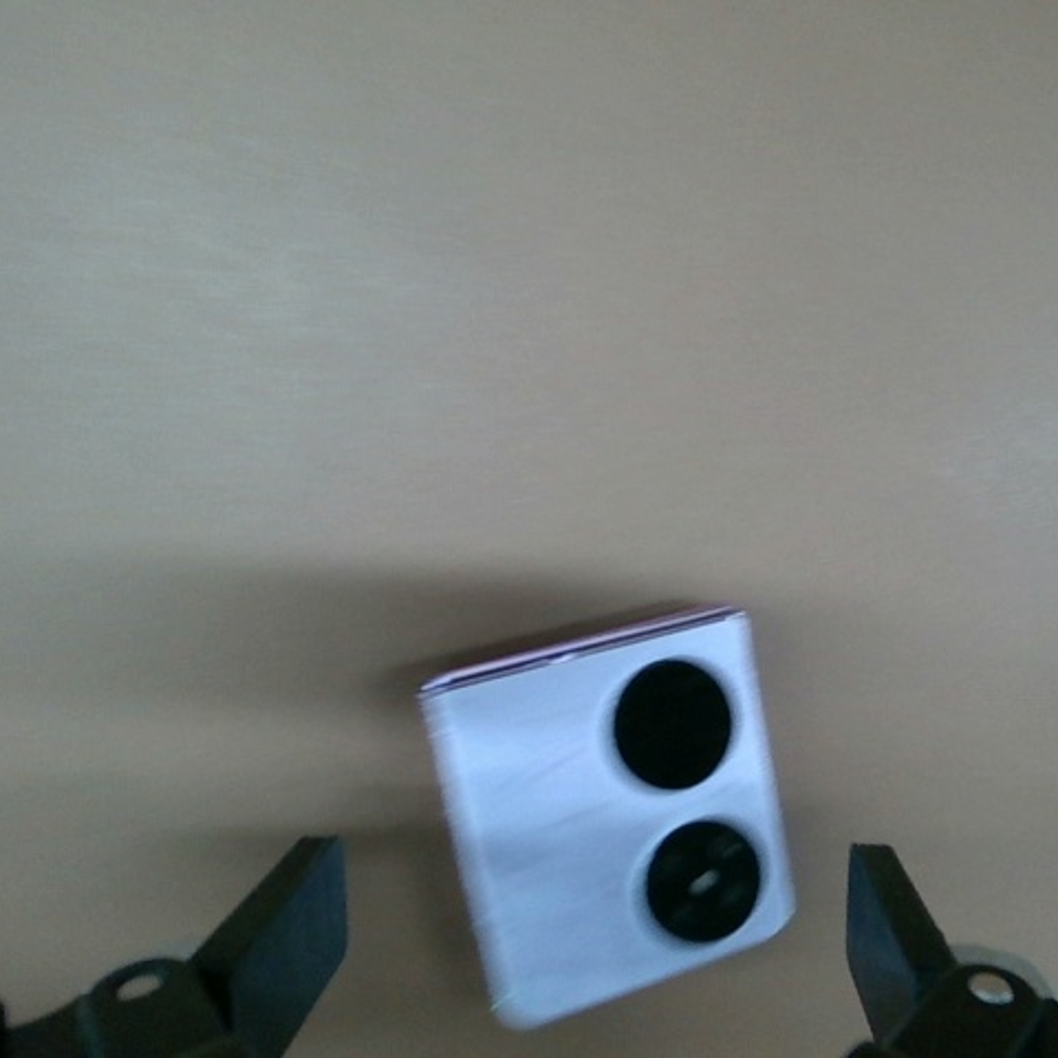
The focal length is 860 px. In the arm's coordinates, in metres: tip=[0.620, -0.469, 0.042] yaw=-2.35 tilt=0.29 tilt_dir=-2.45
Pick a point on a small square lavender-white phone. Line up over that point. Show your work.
Small square lavender-white phone: at (605, 838)
Where the gripper would land: (591, 845)
Offset right in the image ≈ 0.002 m
Offset up in the image ≈ 0.001 m
Image right, in the arm's axes = (cos(yaw), sin(yaw)) = (cos(-2.35), sin(-2.35)) = (-0.703, -0.711)
Image up, in the arm's axes = (-sin(yaw), cos(yaw)) = (0.711, -0.703)
Move = offset right · image right + offset up · image up = 0.002 · (-0.703, -0.711) + 0.001 · (0.711, -0.703) = (-0.001, -0.002) m
Goal = tip + move = (0.620, -0.469) + (-0.001, -0.002) = (0.619, -0.471) m
Distance to move = √((-0.001)² + (-0.002)²) = 0.002 m
Lined up before the move (within 0.02 m)? 0.002 < 0.02, so yes
